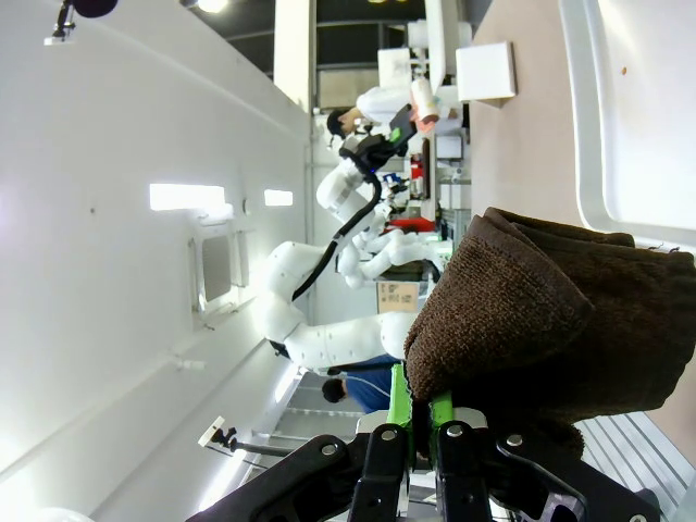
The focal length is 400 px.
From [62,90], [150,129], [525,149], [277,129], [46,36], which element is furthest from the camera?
[277,129]

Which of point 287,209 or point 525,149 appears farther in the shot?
point 287,209

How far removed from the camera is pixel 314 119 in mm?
5929

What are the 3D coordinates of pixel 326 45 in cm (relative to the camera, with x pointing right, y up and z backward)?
(-25.0, 369.2, -572.0)

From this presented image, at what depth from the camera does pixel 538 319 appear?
0.352 ft

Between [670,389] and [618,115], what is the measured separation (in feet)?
0.937

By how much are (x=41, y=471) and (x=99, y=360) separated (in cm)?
72.0

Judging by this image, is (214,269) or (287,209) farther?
(287,209)

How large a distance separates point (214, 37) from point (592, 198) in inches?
139.85

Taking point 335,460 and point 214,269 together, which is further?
point 214,269

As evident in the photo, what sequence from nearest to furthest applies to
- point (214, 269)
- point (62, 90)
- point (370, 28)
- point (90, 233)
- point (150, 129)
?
point (62, 90) < point (90, 233) < point (150, 129) < point (214, 269) < point (370, 28)

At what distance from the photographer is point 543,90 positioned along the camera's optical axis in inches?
18.64

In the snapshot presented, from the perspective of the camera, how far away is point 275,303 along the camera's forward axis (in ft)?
3.096

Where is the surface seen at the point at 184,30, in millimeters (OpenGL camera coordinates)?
(-1200, 1839, -2464)

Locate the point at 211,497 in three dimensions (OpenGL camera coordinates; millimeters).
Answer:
(-1095, -1881, -2843)

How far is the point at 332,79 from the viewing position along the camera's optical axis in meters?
5.884

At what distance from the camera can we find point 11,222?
1264 mm

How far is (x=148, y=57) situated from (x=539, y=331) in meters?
2.795

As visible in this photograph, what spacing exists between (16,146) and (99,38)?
0.849 meters

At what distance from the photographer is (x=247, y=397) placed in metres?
3.741

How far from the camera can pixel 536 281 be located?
4.20 inches

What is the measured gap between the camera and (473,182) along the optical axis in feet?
3.373

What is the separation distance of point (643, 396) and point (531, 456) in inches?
3.11
